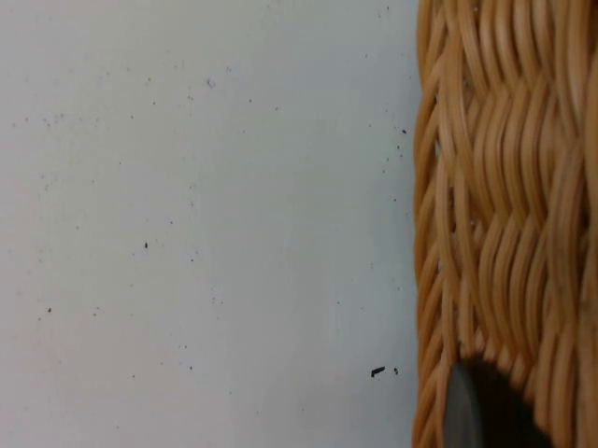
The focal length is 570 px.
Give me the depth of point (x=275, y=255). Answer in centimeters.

22.7 centimeters

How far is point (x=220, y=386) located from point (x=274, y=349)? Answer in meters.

0.026 meters

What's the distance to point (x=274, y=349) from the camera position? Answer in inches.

9.1 inches

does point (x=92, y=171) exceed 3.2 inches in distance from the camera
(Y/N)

Y

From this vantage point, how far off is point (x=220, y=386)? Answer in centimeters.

21.9 centimeters

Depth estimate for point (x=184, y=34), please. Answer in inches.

7.9 inches

